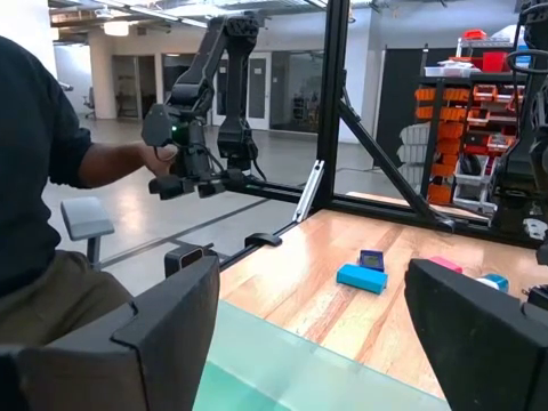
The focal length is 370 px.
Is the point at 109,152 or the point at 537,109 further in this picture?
the point at 109,152

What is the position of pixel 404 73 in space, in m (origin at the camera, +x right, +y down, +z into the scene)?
(1.389, -1.402, 3.902)

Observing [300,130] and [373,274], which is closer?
[373,274]

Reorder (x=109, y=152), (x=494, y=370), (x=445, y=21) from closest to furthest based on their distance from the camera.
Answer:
1. (x=494, y=370)
2. (x=109, y=152)
3. (x=445, y=21)

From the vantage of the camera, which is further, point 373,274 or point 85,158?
point 85,158

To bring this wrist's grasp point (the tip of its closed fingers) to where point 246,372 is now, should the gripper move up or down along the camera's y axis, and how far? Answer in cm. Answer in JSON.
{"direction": "down", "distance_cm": 13.0}

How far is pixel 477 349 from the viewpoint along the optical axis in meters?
0.07

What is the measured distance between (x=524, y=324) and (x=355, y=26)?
550.4 centimetres

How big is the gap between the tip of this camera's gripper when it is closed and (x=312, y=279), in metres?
0.41

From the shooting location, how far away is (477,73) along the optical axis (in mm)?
2160

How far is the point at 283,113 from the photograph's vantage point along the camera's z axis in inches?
210.21

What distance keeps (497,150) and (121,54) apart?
5.18m

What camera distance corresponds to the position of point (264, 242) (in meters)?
0.62

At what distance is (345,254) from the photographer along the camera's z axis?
1.963 ft

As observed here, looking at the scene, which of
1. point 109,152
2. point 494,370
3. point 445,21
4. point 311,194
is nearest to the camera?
point 494,370

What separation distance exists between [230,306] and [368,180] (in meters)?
3.29

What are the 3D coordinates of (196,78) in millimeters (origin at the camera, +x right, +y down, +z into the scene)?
(-130, -214, 617)

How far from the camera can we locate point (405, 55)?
391.8 centimetres

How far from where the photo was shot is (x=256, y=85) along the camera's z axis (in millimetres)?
5344

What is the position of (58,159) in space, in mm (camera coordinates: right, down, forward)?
(-386, -83, 655)

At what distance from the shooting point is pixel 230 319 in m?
0.33

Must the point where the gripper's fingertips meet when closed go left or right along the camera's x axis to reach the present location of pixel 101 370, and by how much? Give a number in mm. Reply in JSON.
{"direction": "left", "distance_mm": 33}

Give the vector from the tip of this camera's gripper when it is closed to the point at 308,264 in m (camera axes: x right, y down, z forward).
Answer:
(0.042, 0.070, 0.449)

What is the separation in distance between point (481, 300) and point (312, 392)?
24.5 centimetres

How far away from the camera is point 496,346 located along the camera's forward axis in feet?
0.22

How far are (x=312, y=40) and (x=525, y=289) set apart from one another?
515.2cm
